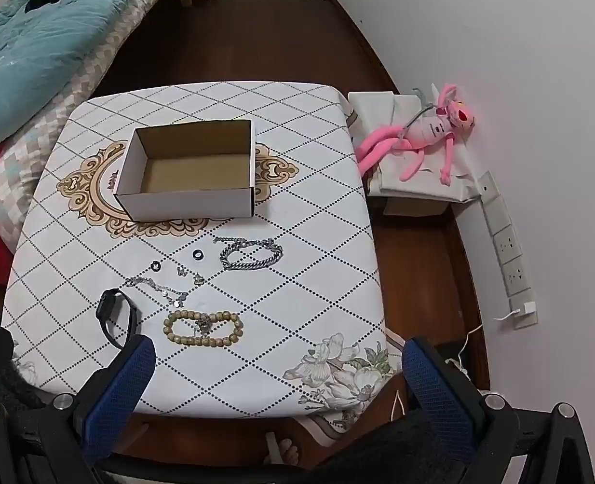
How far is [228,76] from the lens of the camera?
1.20m

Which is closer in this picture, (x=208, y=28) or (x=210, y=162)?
(x=210, y=162)

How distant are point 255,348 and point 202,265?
12.3 centimetres

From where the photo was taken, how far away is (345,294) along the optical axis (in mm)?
373

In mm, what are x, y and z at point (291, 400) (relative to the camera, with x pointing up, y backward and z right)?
(-182, -310, -4)

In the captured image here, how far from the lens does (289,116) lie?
49.4 centimetres

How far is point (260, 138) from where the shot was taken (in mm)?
463

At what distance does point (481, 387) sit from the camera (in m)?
0.71

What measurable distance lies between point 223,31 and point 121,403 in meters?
1.90

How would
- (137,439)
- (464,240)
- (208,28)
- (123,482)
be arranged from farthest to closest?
(208,28)
(464,240)
(137,439)
(123,482)

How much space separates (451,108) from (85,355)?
1000 mm

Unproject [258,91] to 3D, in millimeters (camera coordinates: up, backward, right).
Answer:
(289, -516, -70)

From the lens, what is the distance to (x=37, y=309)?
299 mm

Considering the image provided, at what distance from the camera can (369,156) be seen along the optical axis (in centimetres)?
79.2

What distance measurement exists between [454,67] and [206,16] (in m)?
1.63

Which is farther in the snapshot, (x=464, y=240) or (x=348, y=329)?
(x=464, y=240)

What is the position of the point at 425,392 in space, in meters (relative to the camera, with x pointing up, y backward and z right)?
(-0.052, -0.088, 0.046)

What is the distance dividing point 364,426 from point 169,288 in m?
0.70

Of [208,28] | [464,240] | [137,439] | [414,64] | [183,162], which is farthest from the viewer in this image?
[208,28]

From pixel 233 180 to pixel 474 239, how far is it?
0.75 meters

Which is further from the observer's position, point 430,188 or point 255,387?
point 430,188

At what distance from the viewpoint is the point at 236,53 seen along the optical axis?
1293 millimetres

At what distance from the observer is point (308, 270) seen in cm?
38.0
